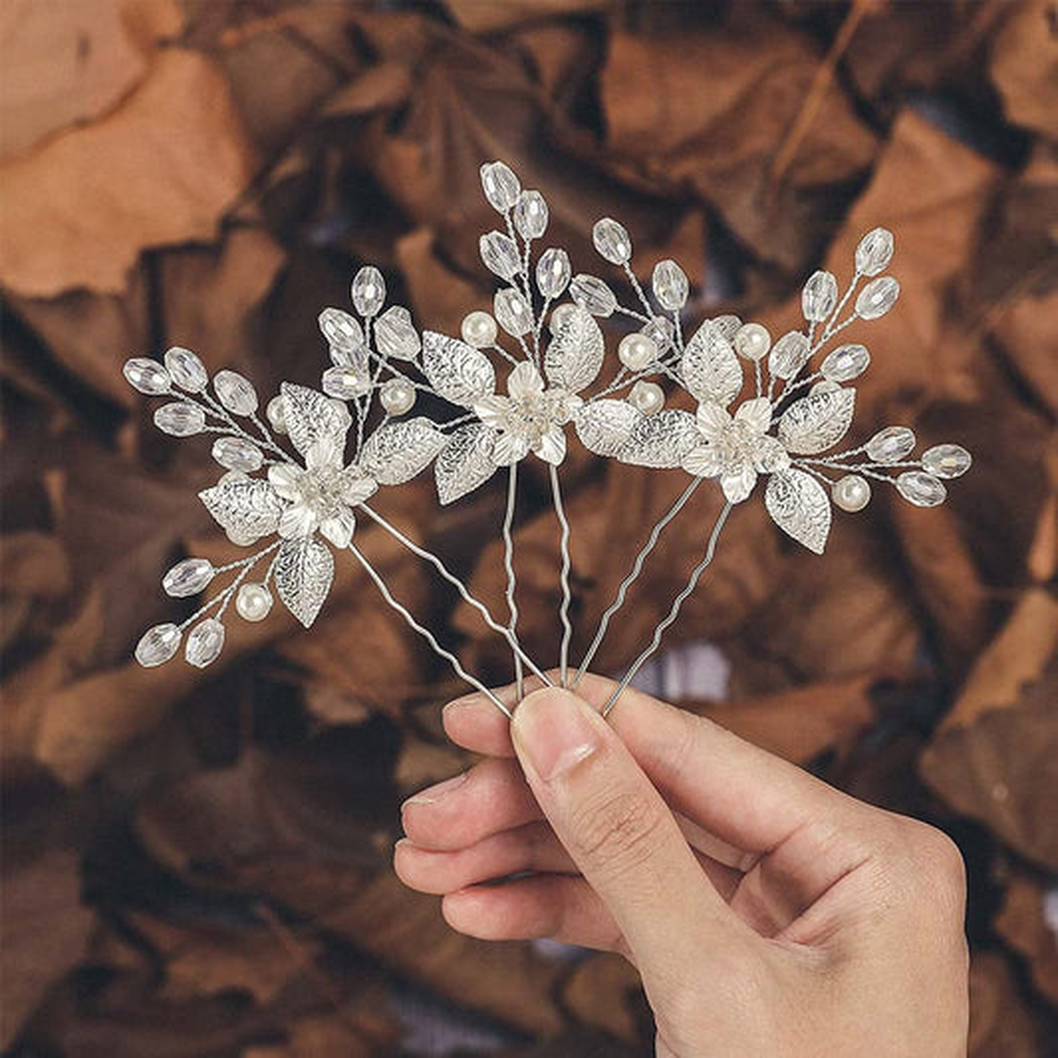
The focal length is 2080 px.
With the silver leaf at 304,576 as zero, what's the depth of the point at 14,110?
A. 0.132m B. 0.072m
A. 0.132m
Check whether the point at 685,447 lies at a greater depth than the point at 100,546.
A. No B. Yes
A. No
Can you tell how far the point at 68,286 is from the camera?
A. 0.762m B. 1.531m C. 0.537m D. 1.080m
C. 0.537m
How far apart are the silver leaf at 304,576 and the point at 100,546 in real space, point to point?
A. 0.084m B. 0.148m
B. 0.148m
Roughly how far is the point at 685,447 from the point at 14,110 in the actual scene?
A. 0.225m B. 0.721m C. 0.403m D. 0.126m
A. 0.225m
